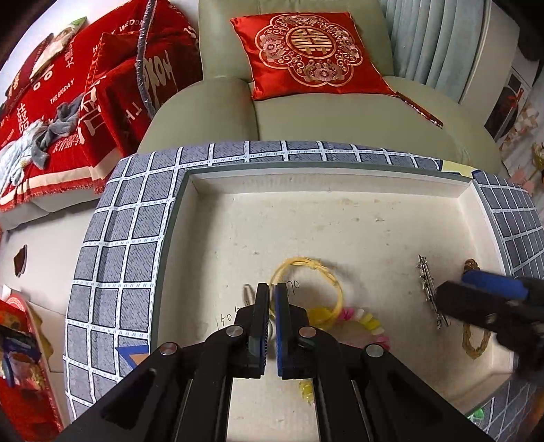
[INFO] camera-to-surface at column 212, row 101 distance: 40.8 cm
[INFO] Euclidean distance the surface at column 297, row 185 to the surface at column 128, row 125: 57.6 cm
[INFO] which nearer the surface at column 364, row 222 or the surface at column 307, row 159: The surface at column 364, row 222
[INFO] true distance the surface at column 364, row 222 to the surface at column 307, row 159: 8.7 cm
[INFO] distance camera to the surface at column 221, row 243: 16.1 cm
